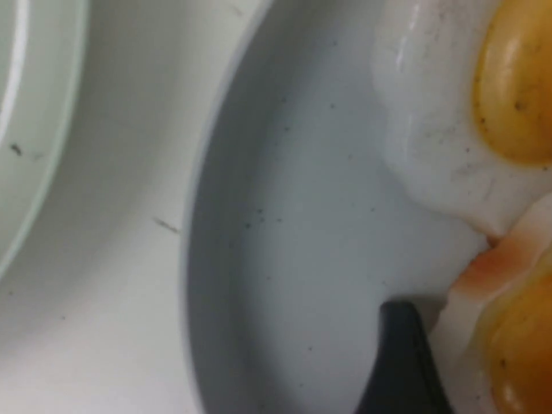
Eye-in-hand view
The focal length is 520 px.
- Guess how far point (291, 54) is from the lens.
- approximately 9.5 cm
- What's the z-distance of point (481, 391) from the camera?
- approximately 10.7 cm
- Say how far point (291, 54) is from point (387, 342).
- approximately 5.5 cm
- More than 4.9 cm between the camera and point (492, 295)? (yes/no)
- yes
